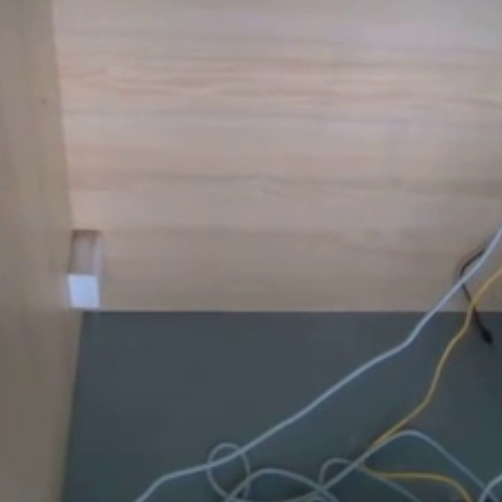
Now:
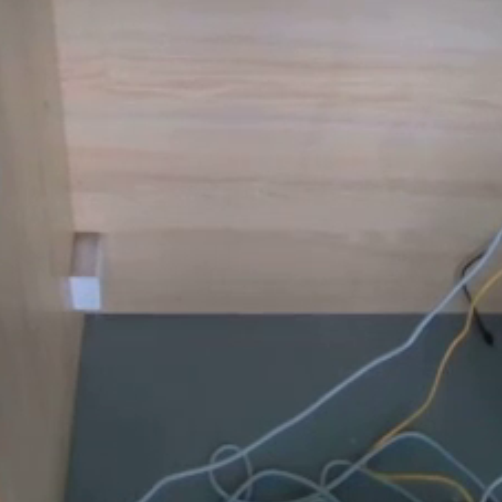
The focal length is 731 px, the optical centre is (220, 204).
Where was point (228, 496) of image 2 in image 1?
[226, 494]
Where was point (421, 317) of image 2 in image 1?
[420, 315]
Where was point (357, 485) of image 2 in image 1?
[354, 483]
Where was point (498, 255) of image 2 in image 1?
[498, 254]
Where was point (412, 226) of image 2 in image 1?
[411, 225]
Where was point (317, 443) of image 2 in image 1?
[315, 441]
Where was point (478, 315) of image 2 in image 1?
[477, 313]
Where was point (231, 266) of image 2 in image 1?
[229, 264]
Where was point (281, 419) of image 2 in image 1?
[280, 417]
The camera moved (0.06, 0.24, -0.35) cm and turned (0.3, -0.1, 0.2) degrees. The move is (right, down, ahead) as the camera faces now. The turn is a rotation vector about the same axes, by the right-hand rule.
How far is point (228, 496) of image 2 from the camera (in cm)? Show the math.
Match in image 1: (226, 494)
Lens distortion: small
Without the rotation = (226, 494) rotated by (-0.3, 0.1, -0.2) degrees = (228, 498)
Parallax in y = 498 - 496 = 2 px, too small to triangulate
Depth by eye ≈ 102.8 cm
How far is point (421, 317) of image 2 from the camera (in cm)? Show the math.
Match in image 1: (420, 315)
Lens distortion: small
Without the rotation = (420, 315) rotated by (-0.3, 0.1, -0.2) degrees = (422, 318)
Parallax in x = 422 - 421 = 1 px, too small to triangulate
Depth by eye ≈ 123.1 cm
